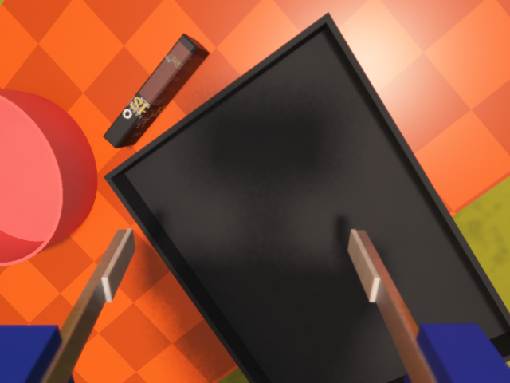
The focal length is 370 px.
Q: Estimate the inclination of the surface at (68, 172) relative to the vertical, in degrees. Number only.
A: 0
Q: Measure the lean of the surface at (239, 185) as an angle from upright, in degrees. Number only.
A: 90
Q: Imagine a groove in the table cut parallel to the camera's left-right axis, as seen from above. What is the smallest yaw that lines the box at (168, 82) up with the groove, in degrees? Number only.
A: 47
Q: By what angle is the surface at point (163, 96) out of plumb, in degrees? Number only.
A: 0
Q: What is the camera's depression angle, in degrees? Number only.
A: 74
